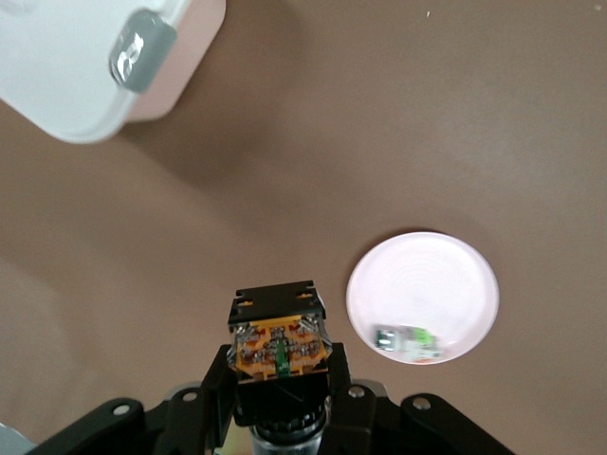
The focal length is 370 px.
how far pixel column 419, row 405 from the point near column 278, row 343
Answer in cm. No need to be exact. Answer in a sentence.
The straight-line distance between pixel column 419, row 405 and the point near column 278, row 343 is 5cm.
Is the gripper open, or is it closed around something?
It looks closed around a black block-shaped object with an orange and clear section.
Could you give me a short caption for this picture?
A robot gripper's view of a brown surface with a small part on a round dish and a lidded container in the corner.
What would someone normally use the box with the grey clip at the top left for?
It is normally used for storing things with the lid clipped shut.
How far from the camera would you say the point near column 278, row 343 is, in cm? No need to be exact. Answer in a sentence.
The point near column 278, row 343 sits 14cm from the camera.
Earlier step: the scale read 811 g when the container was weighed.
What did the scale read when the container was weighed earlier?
811 g
